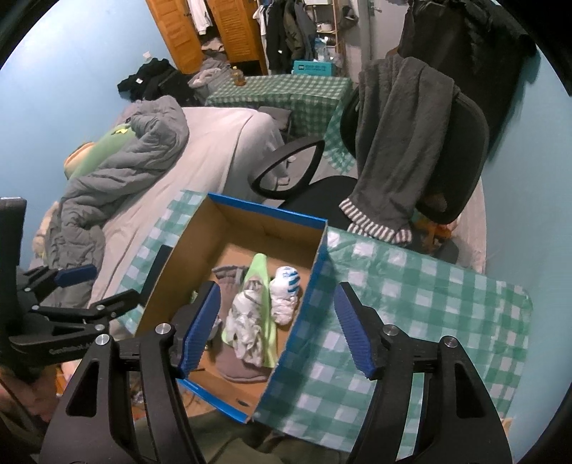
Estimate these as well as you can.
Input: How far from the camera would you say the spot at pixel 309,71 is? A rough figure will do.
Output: Approx. 1.6 m
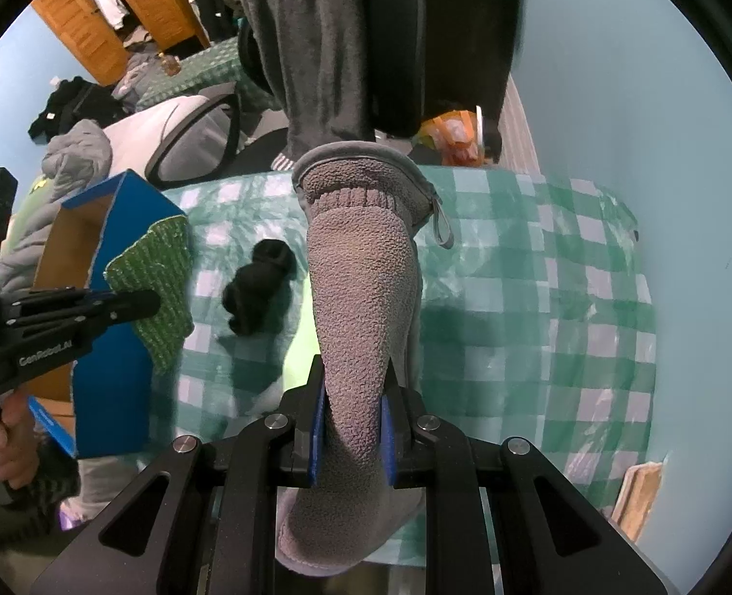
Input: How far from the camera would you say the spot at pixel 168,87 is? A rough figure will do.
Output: Approx. 1.1 m
